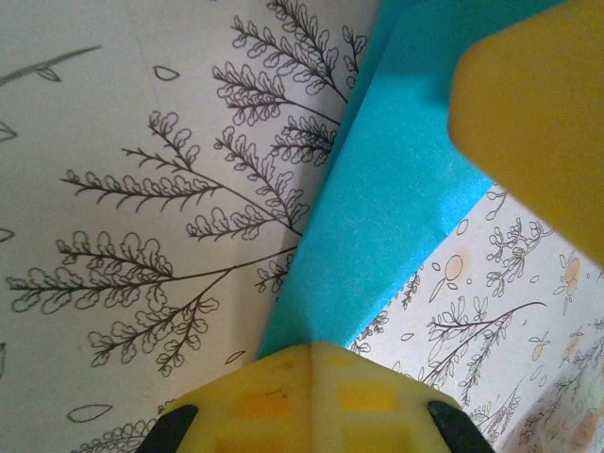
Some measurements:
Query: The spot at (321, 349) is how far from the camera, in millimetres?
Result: 85 millimetres.
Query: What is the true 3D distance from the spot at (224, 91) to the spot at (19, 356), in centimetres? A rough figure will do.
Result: 6 centimetres.
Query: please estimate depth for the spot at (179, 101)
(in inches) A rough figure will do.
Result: 3 inches.
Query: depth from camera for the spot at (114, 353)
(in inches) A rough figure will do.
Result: 3 inches.
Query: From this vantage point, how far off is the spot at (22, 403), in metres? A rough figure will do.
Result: 0.06 metres.
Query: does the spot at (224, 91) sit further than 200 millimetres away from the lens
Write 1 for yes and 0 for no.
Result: 0
